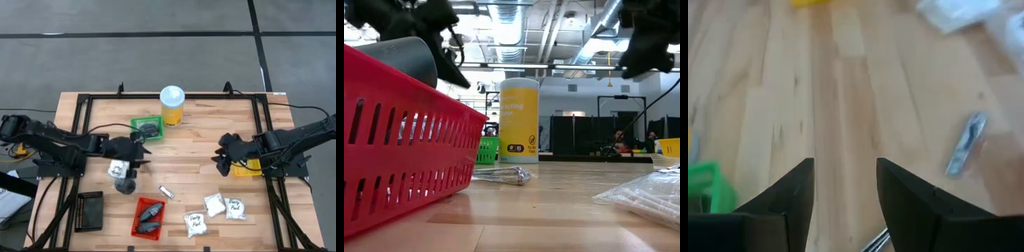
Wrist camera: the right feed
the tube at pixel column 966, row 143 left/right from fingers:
Right by 131 mm
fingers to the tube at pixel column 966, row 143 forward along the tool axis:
114 mm
